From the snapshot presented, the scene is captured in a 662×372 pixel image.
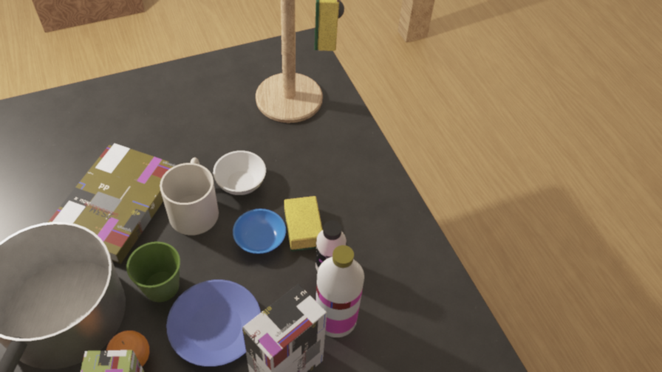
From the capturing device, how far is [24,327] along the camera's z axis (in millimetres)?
1011

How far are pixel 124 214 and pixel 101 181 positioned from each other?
0.295 feet

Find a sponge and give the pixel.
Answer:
(326,24)

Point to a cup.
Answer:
(155,270)

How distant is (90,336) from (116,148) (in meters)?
0.397

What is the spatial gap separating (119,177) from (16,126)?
284 mm

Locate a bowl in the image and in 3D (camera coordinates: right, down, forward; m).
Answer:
[239, 172], at (-0.176, -0.026, 1.219)

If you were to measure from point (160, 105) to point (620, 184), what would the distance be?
5.012 ft

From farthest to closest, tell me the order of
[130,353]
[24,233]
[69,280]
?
[69,280], [24,233], [130,353]

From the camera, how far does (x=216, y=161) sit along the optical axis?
1.239 m

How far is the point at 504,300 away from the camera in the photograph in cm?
180.8

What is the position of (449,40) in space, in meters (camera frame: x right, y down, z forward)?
(0.468, -0.576, 2.491)

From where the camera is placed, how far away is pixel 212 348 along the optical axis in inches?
39.48

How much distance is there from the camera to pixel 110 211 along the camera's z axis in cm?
112.0

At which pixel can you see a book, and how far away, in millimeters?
(117,198), 1138 millimeters

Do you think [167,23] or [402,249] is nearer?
[402,249]

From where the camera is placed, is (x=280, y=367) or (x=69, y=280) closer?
(x=280, y=367)

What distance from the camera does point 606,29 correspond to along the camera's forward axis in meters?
2.575

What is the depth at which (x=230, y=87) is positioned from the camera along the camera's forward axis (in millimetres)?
1364

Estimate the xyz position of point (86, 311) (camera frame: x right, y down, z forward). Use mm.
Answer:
(-399, 206, 1032)

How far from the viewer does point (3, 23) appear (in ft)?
8.001
